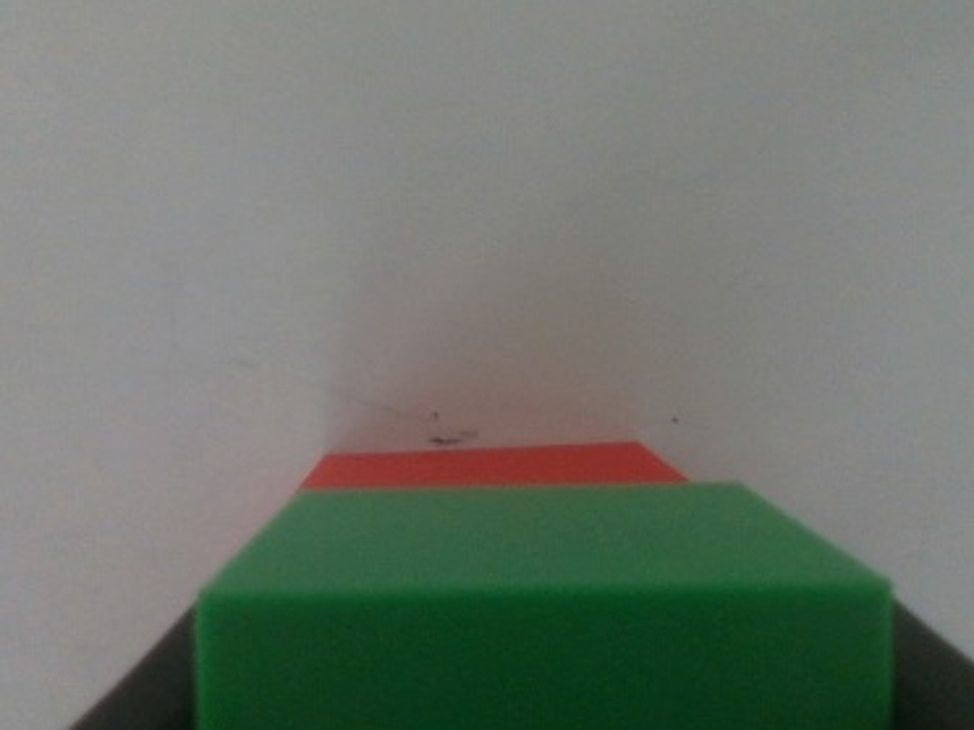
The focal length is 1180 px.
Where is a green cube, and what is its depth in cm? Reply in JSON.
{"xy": [574, 663], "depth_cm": 9.0}
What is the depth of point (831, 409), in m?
0.179
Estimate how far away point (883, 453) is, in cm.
18.0
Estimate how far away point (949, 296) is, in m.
0.179
